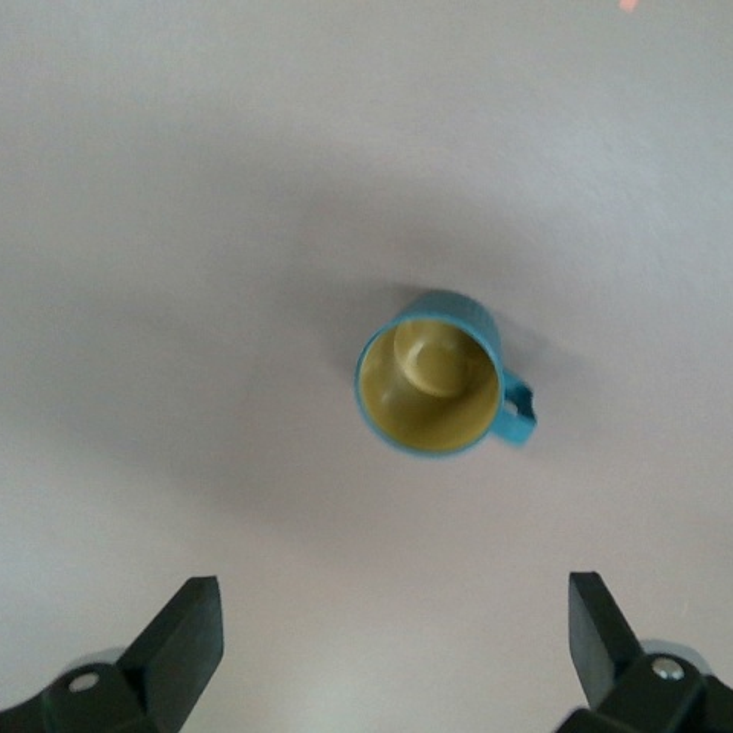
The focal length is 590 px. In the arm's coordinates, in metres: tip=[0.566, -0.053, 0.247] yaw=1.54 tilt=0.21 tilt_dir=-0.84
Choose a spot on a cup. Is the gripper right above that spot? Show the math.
Cup: pixel (435, 390)
Going straight down, the gripper lands at: (468, 365)
Error right in the picture ≈ -0.022 m
Error up in the picture ≈ -0.018 m
Picture right, in the arm's axes = (cos(yaw), sin(yaw)) = (cos(1.54), sin(1.54)) = (0.031, 1.000)
Picture up, in the arm's axes = (-sin(yaw), cos(yaw)) = (-1.000, 0.031)
Move = error right × picture right + error up × picture up = -0.022 × (0.031, 1.000) + (-0.018) × (-1.000, 0.031) = (0.017, -0.023) m
Target = tip + move = (0.566, -0.053) + (0.017, -0.023) = (0.583, -0.076) m
Distance to move = √(0.017² + (-0.023)²) = 0.029 m
Lined up (within 0.02 m)? 0.029 ≥ 0.02, so no
